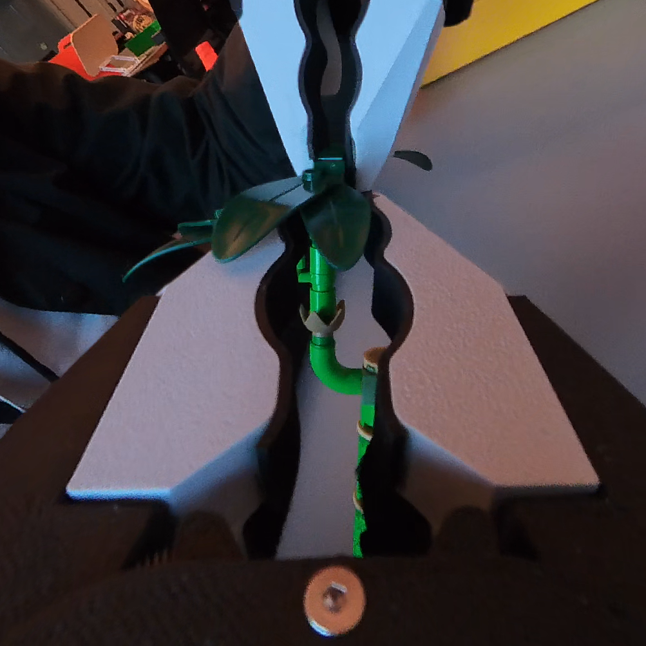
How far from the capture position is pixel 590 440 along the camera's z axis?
0.071m

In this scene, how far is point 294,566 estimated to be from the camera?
0.058 m

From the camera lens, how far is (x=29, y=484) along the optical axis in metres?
0.070

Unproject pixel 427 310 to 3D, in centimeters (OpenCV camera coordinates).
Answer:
(1.9, -0.3, 9.2)

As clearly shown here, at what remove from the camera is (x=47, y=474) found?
0.071m

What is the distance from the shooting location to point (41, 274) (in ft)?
1.253

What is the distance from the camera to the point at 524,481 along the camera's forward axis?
0.223ft

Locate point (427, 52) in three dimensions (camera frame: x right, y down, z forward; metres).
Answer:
(0.032, -0.082, 0.143)

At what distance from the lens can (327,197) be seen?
126 mm

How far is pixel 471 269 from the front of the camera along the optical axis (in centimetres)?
10.0

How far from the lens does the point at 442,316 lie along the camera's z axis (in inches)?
3.58

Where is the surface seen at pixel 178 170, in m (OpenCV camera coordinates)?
(-0.120, -0.131, 0.422)
